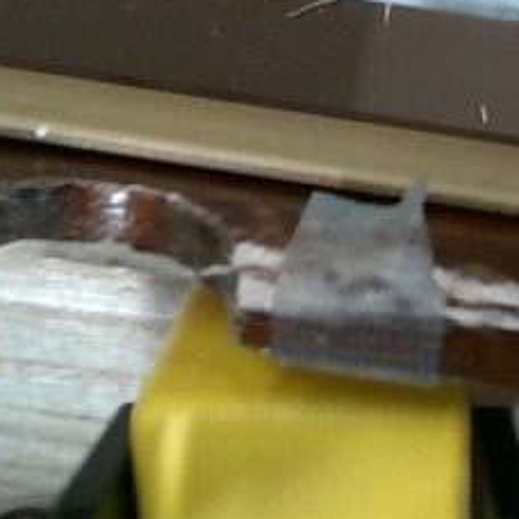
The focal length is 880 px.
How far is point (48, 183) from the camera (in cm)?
11.5
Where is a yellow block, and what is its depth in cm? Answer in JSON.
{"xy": [306, 495], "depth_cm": 12.7}
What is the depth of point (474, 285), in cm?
10.6
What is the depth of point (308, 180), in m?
0.125
